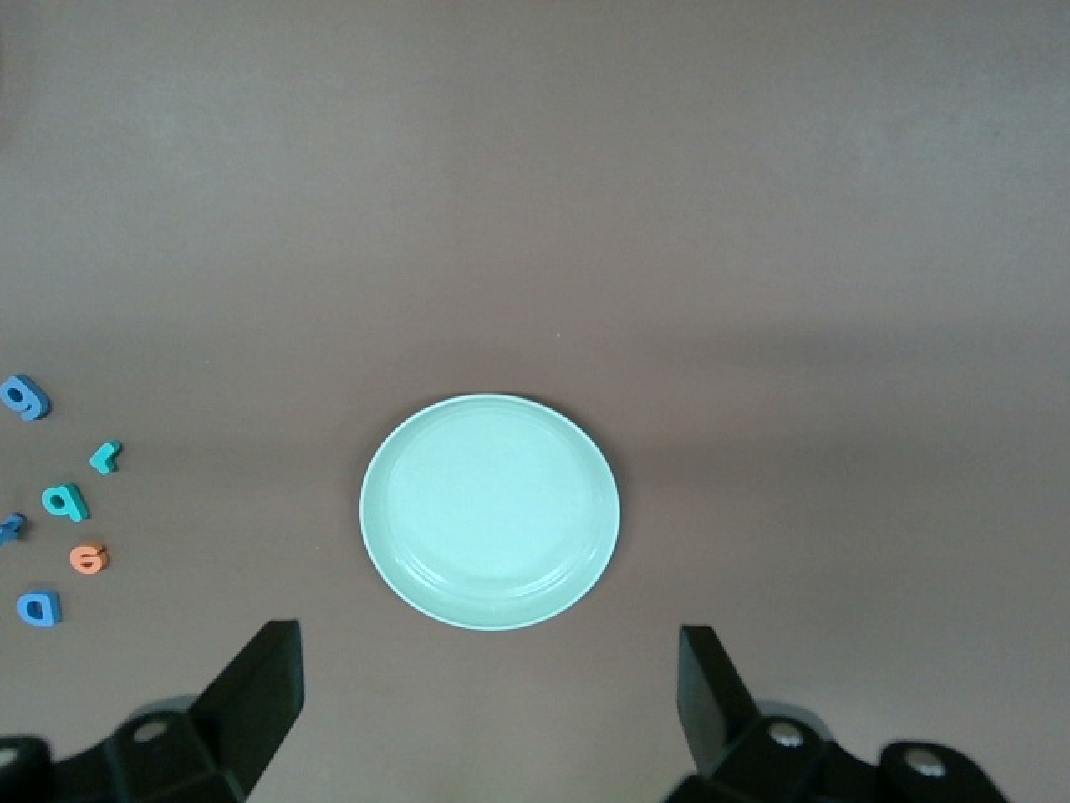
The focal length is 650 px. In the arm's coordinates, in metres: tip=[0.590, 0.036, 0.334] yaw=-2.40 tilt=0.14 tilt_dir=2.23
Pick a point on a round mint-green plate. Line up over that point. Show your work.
Round mint-green plate: at (489, 494)
Spot straight below the gripper: (524, 371)
Gap right in the image ≈ -0.030 m
Gap up in the image ≈ -0.098 m
Image right, in the arm's axes = (cos(yaw), sin(yaw)) = (cos(-2.40), sin(-2.40)) = (-0.737, -0.675)
Image up, in the arm's axes = (-sin(yaw), cos(yaw)) = (0.675, -0.737)
Move = gap right · image right + gap up · image up = -0.030 · (-0.737, -0.675) + (-0.098) · (0.675, -0.737) = (-0.044, 0.092) m
New position = tip + move = (0.590, 0.036) + (-0.044, 0.092) = (0.546, 0.128) m
Length of the move = √((-0.044)² + 0.092²) = 0.102 m
Lined up before the move (within 0.02 m)? 0.102 ≥ 0.02, so no
